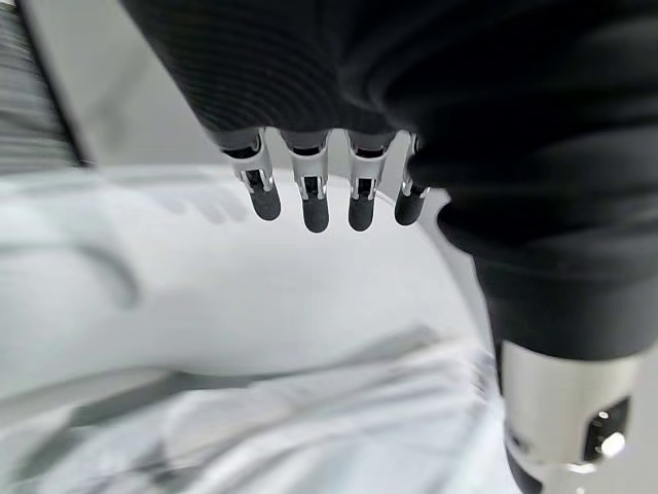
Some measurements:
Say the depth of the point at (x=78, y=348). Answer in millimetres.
around 249 mm

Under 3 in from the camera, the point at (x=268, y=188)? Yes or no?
no

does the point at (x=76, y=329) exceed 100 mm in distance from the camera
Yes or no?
yes

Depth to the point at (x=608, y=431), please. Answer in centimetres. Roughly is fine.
around 6 cm

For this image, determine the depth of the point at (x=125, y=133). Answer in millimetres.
around 252 mm

